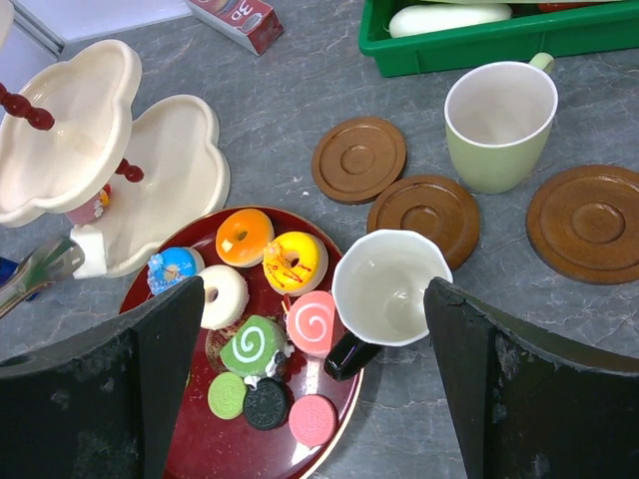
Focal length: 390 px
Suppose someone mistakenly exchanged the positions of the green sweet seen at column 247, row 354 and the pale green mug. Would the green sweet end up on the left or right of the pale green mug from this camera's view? right
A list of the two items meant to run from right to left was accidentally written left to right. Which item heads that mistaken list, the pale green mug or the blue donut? the blue donut
